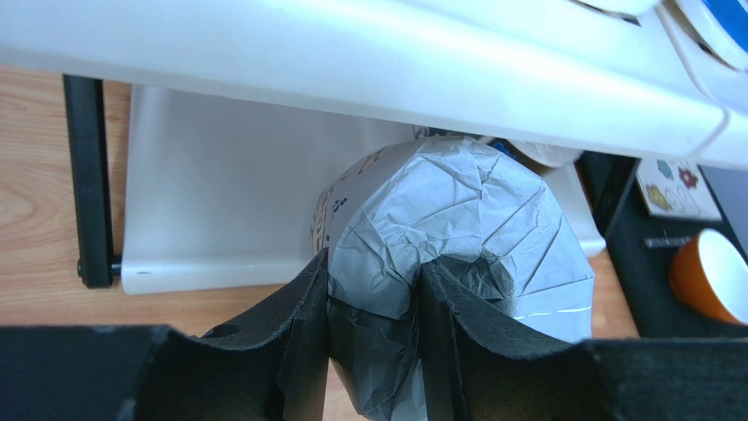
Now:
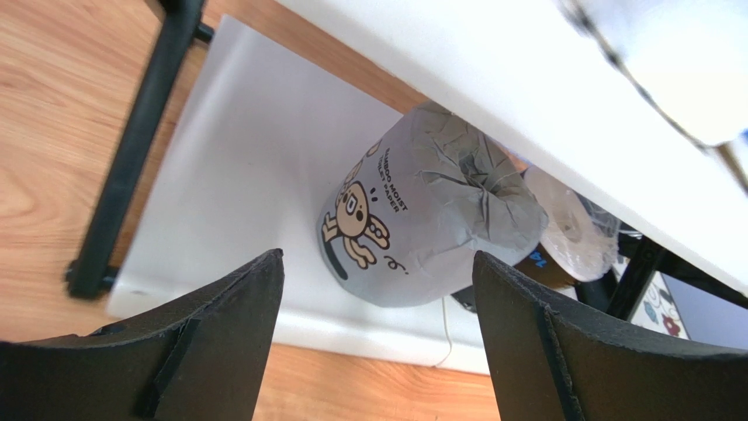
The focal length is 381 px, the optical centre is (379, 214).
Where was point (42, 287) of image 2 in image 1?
[66, 273]
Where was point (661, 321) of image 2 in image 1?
[677, 175]
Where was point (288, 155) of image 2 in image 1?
[249, 103]
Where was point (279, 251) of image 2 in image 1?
moved
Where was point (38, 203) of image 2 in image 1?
[37, 205]
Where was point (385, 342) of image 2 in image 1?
hidden
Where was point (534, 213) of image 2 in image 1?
hidden
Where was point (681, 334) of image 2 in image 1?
[699, 186]
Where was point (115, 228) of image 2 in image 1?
[100, 215]
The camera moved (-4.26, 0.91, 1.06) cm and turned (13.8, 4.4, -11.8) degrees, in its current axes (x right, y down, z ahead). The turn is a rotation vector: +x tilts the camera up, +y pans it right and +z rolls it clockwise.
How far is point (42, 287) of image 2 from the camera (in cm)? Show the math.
In image 1: (66, 273)
Lens distortion: small
Without the rotation = (66, 273) rotated by (-13.8, -4.4, 11.8) degrees = (-20, 301)
Parallax in x = -20 - 42 = -62 px
Pixels from centre = -20 - 379 = -399 px
Depth = (focal length * move right - pixels from centre * move ahead) / parallax = (381 * (-4.26) - (-399) * 1.06) / (-62) = (-1623.06 - (-422.94)) / (-62) = -1200.12 / (-62) = 19.4 cm
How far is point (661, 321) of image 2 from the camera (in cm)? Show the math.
In image 1: (677, 175)
Lens distortion: small
Without the rotation = (677, 175) rotated by (-13.8, -4.4, 11.8) degrees = (631, 323)
Parallax in x = 631 - 661 = -30 px
Pixels from centre = 631 - 379 = 252 px
Depth = (focal length * move right - pixels from centre * move ahead) / parallax = (381 * (-4.26) - 252 * 1.06) / (-30) = (-1623.06 - 267.12) / (-30) = -1890.18 / (-30) = 63.0 cm
